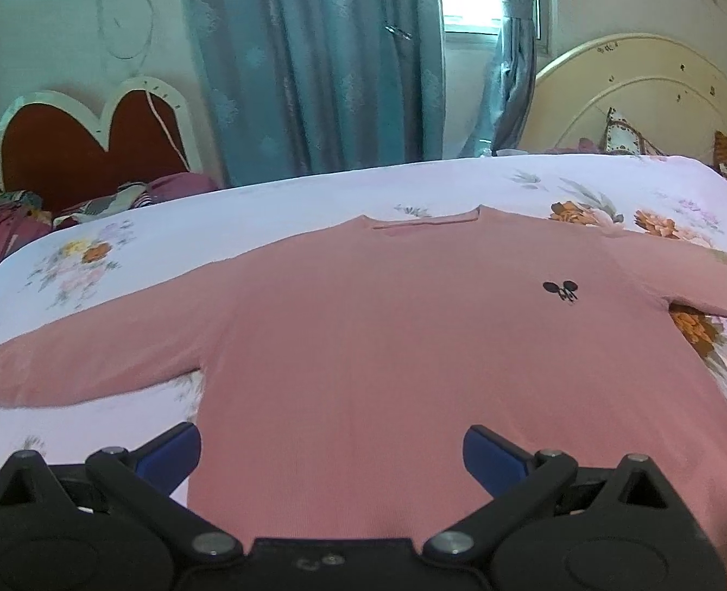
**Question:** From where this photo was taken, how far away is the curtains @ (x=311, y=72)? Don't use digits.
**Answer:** One hundred twenty-seven centimetres.

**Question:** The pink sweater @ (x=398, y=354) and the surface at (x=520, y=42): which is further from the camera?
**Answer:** The surface at (x=520, y=42).

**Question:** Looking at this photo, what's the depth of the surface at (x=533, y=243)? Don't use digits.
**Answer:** Forty-nine centimetres.

